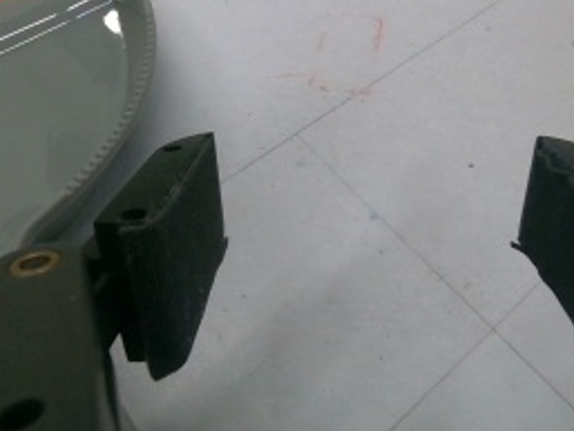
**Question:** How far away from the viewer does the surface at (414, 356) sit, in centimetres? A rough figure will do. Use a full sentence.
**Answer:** The distance between the lens and the surface at (414, 356) is 13 centimetres.

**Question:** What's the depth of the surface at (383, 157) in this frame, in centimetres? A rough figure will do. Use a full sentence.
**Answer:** In camera coordinates, the surface at (383, 157) has a depth of 16 centimetres.

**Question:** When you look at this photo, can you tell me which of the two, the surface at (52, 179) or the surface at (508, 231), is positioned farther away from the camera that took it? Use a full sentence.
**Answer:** Out of the surface at (52, 179) and the surface at (508, 231), the one further from the camera is the surface at (52, 179).

